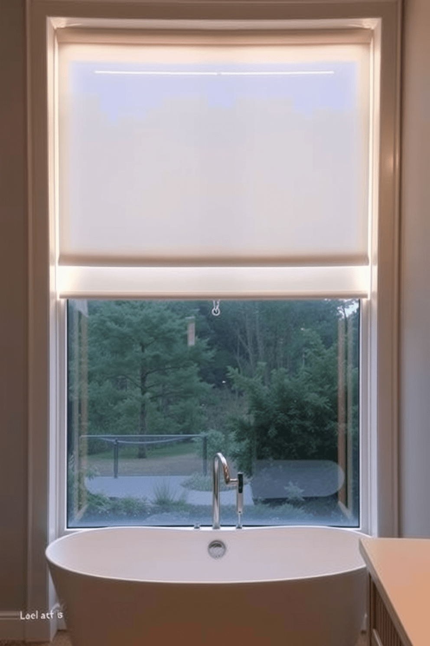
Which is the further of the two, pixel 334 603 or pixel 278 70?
pixel 278 70

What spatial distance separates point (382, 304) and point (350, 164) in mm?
725

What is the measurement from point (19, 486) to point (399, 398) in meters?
1.87

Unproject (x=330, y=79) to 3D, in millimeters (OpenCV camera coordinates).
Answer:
(579, -1223, 3121)

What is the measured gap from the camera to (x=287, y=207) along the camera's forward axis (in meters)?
3.09

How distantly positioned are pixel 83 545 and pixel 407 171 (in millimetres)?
2333

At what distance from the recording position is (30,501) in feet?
9.66

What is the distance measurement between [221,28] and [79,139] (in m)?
0.89

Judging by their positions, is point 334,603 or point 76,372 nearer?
point 334,603

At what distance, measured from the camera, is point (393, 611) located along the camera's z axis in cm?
124

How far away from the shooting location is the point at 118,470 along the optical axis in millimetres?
3232

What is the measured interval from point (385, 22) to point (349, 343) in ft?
5.11

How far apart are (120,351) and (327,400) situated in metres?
1.10

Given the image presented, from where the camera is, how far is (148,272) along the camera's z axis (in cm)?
311

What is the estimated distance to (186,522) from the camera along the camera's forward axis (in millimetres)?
3236

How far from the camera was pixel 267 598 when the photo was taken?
2.34 meters

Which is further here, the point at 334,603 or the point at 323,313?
the point at 323,313

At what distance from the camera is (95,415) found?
3232 mm

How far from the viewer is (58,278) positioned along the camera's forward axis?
3.13 m

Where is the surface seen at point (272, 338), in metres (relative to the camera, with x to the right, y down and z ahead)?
(0.30, 0.08, 3.23)

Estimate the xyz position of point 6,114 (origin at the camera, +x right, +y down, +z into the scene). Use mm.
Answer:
(-1004, -1002, 2990)
